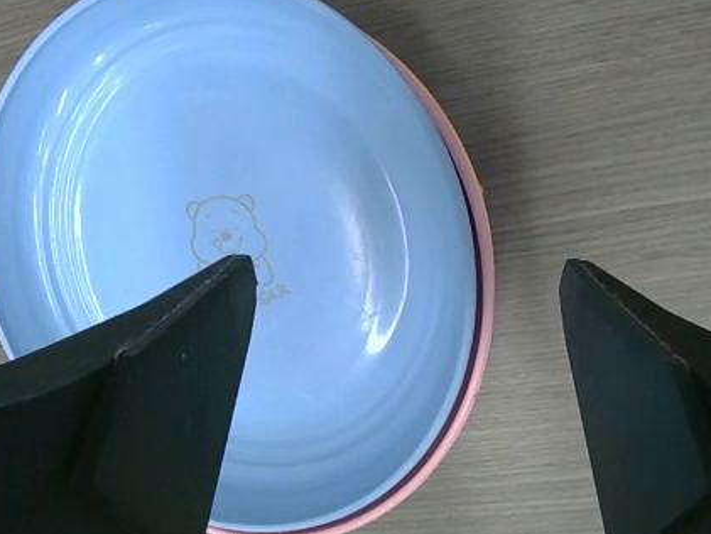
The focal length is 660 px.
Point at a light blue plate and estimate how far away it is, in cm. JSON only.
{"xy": [198, 117], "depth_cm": 24.2}
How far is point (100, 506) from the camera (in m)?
0.078
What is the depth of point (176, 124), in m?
0.245
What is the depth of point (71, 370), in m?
0.081
